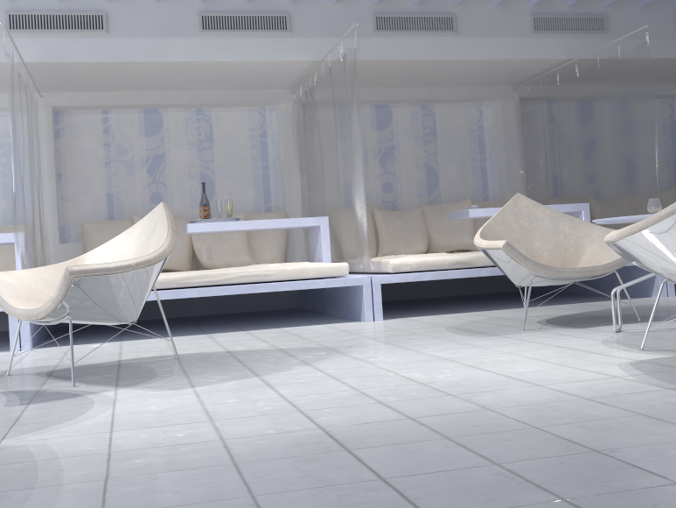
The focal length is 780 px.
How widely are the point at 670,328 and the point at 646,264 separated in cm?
98

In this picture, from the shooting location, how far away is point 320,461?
1699 mm

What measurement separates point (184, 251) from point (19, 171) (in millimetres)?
1969

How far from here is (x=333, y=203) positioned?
234 inches

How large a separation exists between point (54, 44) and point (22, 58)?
14.0 inches

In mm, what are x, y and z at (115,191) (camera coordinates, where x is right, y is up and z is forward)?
(-1987, 559, 6840)

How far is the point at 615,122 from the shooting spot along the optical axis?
20.1 ft

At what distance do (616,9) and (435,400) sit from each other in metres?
5.61

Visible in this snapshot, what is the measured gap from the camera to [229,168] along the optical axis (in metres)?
7.11

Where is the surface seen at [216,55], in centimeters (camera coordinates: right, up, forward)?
(-94, 153, 590)

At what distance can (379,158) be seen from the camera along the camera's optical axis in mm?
7495

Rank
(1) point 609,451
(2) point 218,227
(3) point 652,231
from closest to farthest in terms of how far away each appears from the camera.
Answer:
(1) point 609,451, (3) point 652,231, (2) point 218,227

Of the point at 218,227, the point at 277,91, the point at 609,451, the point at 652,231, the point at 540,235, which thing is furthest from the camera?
the point at 277,91

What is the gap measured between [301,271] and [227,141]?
2.51 meters

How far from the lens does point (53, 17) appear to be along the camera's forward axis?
5.69 m

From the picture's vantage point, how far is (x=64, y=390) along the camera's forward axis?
2.92 metres

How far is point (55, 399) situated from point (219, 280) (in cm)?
221

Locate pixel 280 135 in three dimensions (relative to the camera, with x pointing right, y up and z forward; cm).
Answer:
(-53, 109, 712)

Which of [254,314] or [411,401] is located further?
[254,314]

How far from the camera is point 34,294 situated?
3.52 m

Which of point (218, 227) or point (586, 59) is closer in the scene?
point (218, 227)

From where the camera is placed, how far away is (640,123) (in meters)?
5.88

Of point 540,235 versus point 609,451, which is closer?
point 609,451
